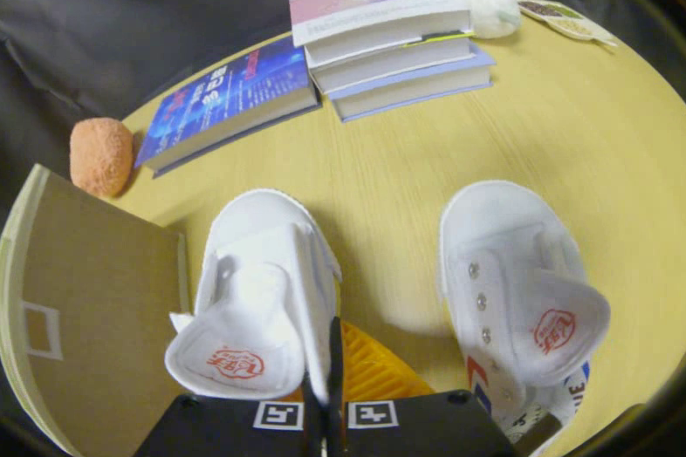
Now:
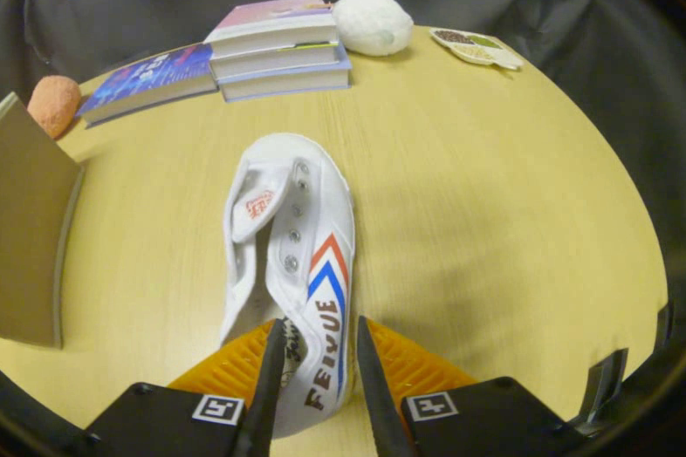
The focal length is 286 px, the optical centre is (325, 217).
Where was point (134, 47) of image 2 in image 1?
[172, 66]
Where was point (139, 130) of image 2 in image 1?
[233, 173]
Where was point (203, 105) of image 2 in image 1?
[310, 127]
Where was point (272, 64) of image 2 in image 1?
[396, 64]
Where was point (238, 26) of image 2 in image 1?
[325, 18]
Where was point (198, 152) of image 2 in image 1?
[344, 203]
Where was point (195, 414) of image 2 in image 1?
on the gripper
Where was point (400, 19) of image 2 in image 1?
out of view
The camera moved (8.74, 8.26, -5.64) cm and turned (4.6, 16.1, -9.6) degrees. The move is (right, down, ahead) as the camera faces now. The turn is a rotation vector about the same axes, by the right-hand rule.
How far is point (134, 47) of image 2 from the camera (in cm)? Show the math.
Same point in image 1: (172, 66)
Lens distortion: too large to triangulate
Depth ≈ 50.8 cm
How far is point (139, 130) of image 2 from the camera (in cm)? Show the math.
Same point in image 1: (233, 173)
Lens distortion: too large to triangulate
Depth ≈ 31.4 cm
